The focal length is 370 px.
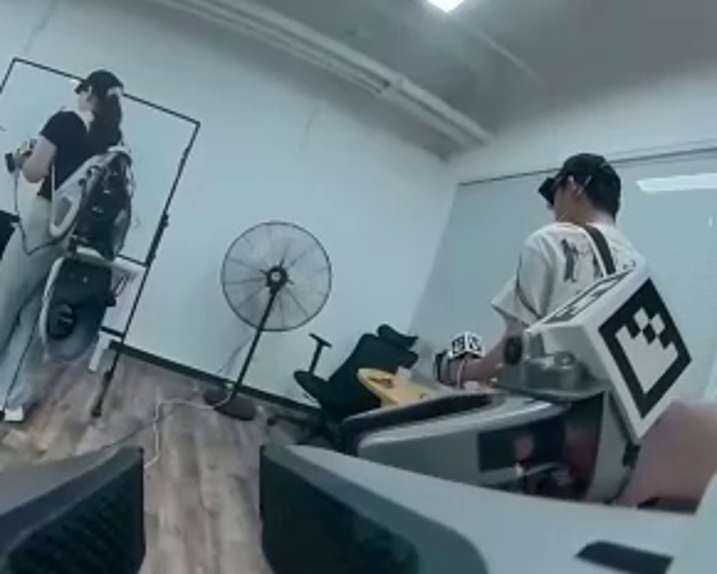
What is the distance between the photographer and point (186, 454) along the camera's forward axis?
5.483 ft

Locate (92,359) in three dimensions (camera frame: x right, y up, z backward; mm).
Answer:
(-1625, -497, -1925)

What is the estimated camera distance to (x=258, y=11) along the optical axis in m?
2.116

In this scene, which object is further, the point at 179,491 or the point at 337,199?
the point at 337,199

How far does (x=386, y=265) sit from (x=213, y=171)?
5.455ft

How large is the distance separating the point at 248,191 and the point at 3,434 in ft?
7.602

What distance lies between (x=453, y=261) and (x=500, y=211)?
0.543 metres

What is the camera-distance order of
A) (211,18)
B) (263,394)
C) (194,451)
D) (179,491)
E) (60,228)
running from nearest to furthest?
(60,228) → (179,491) → (194,451) → (211,18) → (263,394)

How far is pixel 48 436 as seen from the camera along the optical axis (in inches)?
44.74

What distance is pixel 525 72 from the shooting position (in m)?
2.780

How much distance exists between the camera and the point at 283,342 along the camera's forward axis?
305.8 cm

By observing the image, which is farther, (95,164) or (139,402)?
(139,402)

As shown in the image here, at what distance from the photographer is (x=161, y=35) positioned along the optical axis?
7.551 feet

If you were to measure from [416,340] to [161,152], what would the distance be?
2.320 metres

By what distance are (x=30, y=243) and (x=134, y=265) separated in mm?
836

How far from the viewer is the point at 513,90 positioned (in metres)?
2.924

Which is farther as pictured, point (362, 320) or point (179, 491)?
point (362, 320)

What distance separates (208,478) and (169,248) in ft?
5.557

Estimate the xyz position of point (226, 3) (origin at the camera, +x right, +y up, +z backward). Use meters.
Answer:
(-0.719, 1.913, -2.038)

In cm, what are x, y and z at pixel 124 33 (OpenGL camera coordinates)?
(-163.0, 203.4, -215.4)

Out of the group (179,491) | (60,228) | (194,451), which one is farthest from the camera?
(194,451)

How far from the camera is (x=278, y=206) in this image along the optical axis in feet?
9.464

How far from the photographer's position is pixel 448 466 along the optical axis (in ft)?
0.563
